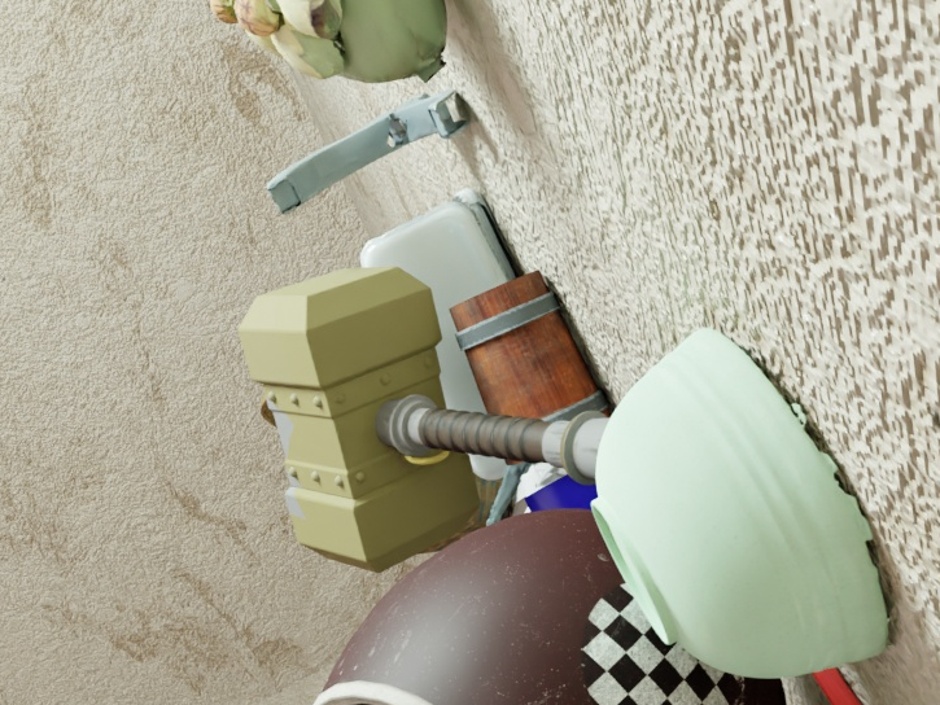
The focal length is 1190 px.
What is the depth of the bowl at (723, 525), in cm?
48.8
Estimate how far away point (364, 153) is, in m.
0.788
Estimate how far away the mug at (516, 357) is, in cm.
81.5
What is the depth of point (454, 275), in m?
0.865
